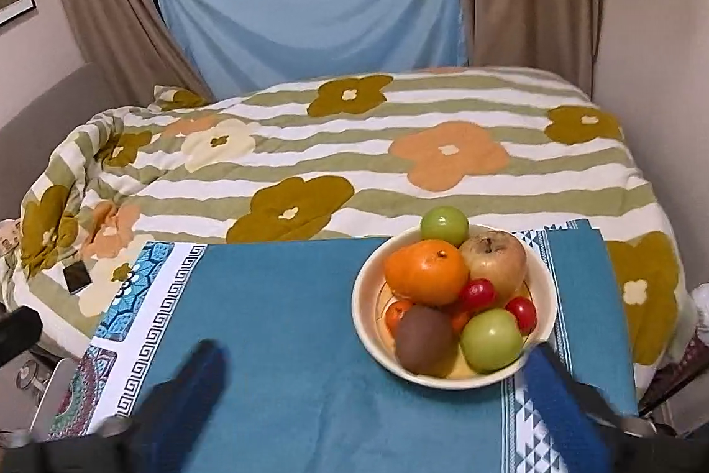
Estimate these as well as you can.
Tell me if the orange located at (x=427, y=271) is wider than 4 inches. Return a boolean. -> False
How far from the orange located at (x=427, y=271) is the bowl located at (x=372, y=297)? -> 3.6 inches.
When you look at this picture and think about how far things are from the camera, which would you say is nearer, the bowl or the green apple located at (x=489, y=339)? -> The green apple.
